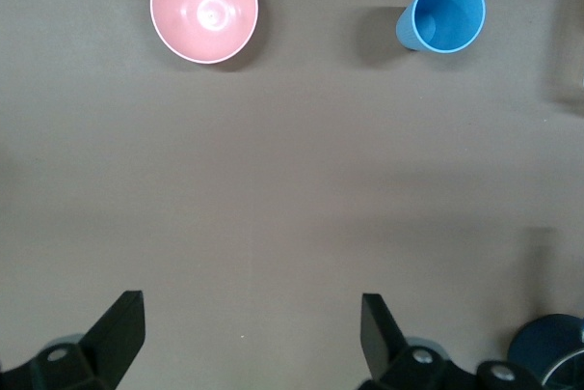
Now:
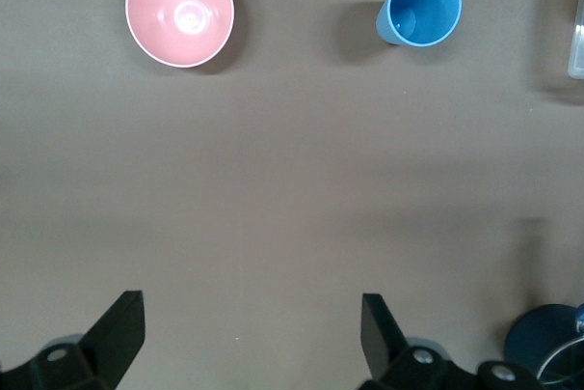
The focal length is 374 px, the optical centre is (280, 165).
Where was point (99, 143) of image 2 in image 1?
[115, 135]
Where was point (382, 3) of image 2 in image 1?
[404, 8]
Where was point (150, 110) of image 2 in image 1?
[168, 104]
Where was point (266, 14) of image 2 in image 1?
[288, 15]
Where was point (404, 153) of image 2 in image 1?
[417, 157]
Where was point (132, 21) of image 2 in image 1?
[156, 15]
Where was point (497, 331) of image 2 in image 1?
[501, 339]
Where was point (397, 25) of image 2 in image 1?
[420, 31]
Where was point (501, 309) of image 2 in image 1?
[506, 317]
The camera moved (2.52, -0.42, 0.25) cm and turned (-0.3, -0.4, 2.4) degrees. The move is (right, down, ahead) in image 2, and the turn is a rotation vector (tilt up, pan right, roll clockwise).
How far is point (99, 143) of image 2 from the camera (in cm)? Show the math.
Match in image 1: (115, 135)
Lens distortion: small
Without the rotation = (115, 135) rotated by (0.3, 0.4, -2.4) degrees = (117, 140)
Shift in x = 117 - 99 = 18 px
Pixels from centre = 117 - 280 = -163 px
Depth = (focal length · move right - pixels from centre · move ahead) / shift = (374 · 2.52 - (-163) · 0.25) / 18 = (942.48 - (-40.75)) / 18 = 983.23 / 18 = 54.6 cm
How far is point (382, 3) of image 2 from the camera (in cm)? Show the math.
Match in image 1: (404, 8)
Lens distortion: small
Without the rotation = (404, 8) rotated by (0.3, 0.4, -2.4) degrees = (400, 0)
Shift in x = 400 - 382 = 18 px
Pixels from centre = 400 - 280 = 120 px
Depth = (focal length · move right - pixels from centre · move ahead) / shift = (374 · 2.52 - 120 · 0.25) / 18 = (942.48 - 30) / 18 = 912.48 / 18 = 50.7 cm
